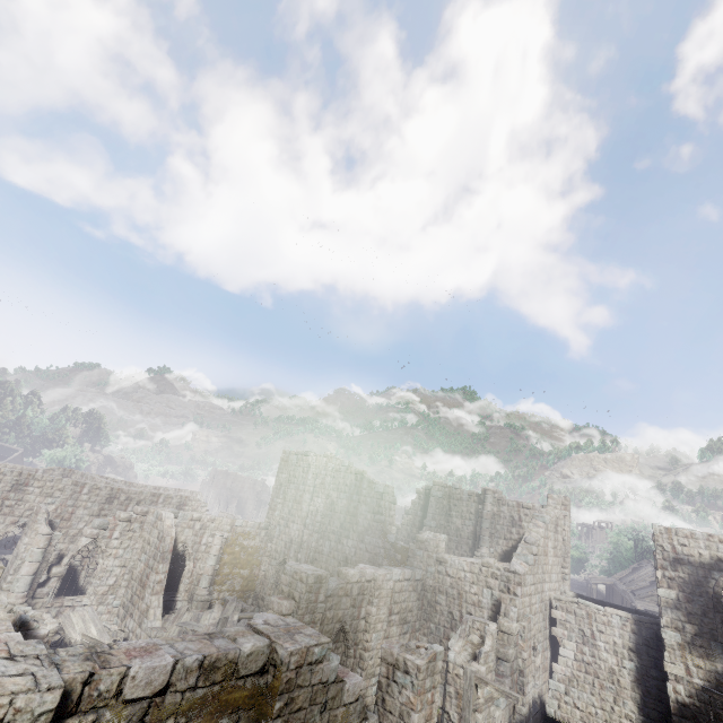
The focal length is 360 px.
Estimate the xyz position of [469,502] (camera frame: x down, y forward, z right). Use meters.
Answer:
(11.73, 30.14, 9.00)

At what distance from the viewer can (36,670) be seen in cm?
437

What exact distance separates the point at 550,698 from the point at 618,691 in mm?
3422

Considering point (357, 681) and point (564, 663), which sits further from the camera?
point (564, 663)

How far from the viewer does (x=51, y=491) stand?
21938mm

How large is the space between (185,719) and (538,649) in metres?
20.9

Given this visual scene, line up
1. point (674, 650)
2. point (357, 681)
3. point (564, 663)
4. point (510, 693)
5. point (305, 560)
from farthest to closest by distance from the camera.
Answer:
point (305, 560) > point (564, 663) > point (674, 650) > point (510, 693) > point (357, 681)

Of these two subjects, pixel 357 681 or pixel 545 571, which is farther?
pixel 545 571

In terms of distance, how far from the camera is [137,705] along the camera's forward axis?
16.4 ft

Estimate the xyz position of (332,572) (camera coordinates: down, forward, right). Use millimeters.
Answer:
(14297, 24531, -1955)

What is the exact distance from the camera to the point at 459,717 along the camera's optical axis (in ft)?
41.5

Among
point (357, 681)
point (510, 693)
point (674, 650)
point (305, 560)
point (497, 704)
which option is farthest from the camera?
point (305, 560)

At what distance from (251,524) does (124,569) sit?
8570mm

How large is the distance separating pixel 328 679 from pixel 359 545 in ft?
59.0

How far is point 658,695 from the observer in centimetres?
1744

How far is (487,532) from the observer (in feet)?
91.5

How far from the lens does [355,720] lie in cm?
819

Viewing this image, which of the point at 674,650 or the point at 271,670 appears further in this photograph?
the point at 674,650

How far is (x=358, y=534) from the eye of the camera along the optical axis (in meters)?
24.5

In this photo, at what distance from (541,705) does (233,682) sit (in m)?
21.2

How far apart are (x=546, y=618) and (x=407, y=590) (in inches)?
353

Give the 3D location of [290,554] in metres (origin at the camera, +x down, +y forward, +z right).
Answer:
(14.60, 27.41, -5.35)

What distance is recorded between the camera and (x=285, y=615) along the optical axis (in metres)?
12.9
